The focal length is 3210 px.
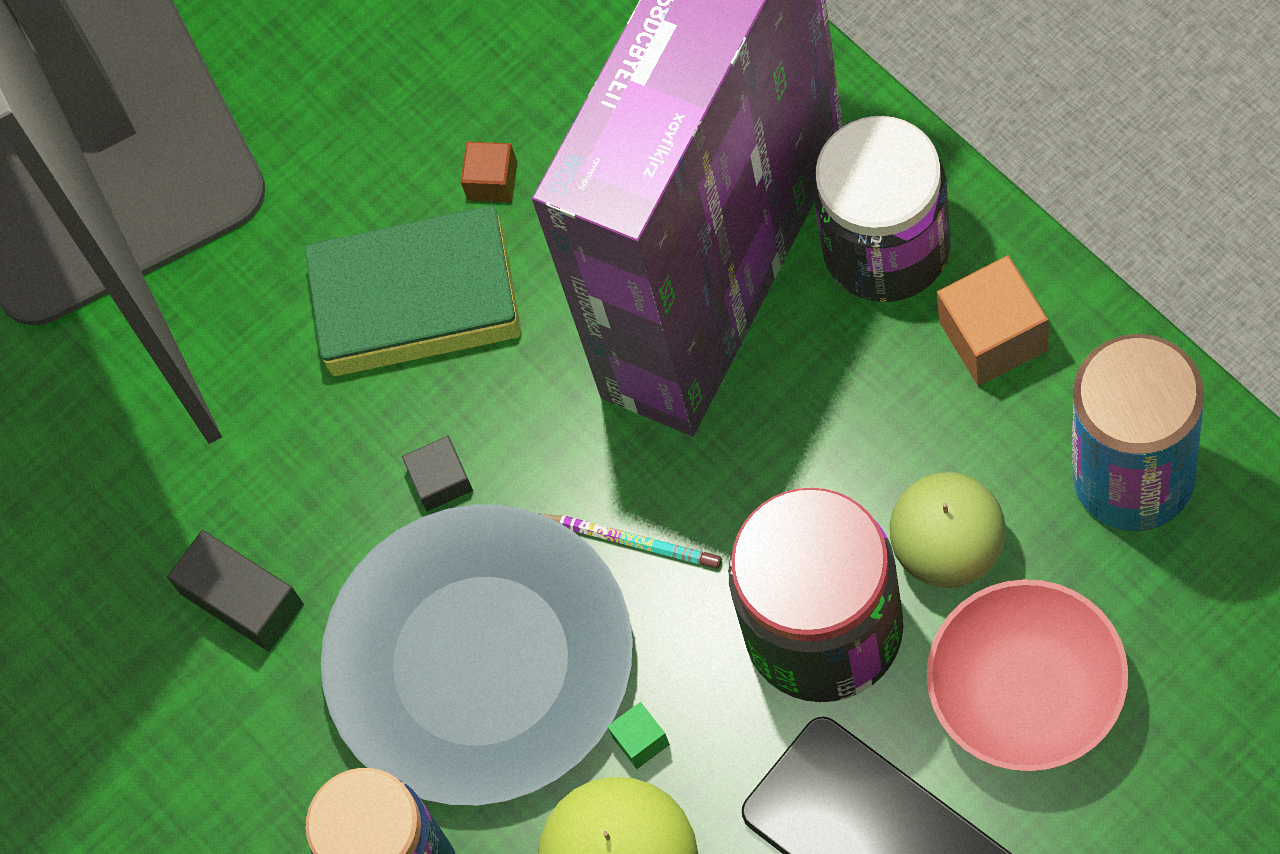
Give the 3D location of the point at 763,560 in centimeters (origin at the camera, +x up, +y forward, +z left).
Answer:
(-6.8, 163.0, -6.3)

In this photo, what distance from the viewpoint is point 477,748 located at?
172.4 centimetres

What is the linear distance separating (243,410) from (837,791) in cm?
40.8

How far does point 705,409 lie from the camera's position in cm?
178.2

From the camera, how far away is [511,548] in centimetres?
175.8

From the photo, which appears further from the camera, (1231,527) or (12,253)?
(12,253)

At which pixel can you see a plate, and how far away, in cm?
[477,654], 174.5 cm

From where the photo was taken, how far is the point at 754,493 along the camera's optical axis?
5.790 ft

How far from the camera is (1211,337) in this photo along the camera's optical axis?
8.214 ft

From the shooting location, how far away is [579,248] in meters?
1.59

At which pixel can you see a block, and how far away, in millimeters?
[993,320], 1738 millimeters

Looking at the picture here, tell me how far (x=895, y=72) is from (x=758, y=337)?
2.857 ft

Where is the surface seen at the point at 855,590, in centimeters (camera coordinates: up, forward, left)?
(-8.2, 161.8, -10.9)

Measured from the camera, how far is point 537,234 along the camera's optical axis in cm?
184.0

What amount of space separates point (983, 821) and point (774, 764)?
114 mm

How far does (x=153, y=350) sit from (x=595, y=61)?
0.43 meters

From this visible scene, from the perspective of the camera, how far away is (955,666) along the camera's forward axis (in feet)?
5.58

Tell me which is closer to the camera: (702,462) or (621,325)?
(621,325)

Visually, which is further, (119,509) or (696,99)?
(119,509)
